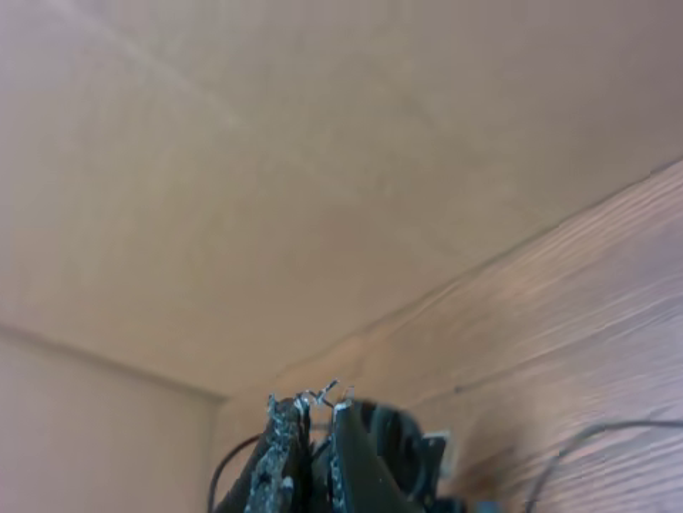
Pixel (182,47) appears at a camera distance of 17.0 inches.
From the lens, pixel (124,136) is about 20.1 inches away.
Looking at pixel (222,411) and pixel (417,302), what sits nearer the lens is pixel (417,302).
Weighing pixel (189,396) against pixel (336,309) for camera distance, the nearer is pixel (336,309).
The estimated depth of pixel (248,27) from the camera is 16.4 inches.
